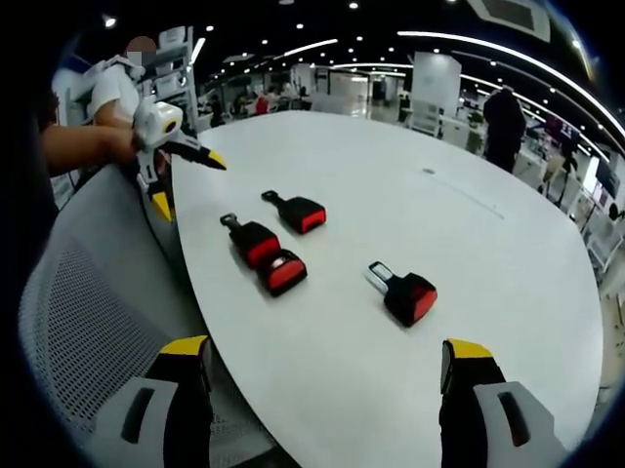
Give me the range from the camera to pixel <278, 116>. Approximately 129.9 centimeters
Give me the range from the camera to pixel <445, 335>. Approximately 18.9 centimeters
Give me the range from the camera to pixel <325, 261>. Approximately 27.9 centimeters
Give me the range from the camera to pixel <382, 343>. Approximately 19.2 centimeters
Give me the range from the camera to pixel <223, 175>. Approximately 51.9 centimeters
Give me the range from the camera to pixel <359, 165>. Approximately 52.9 centimeters
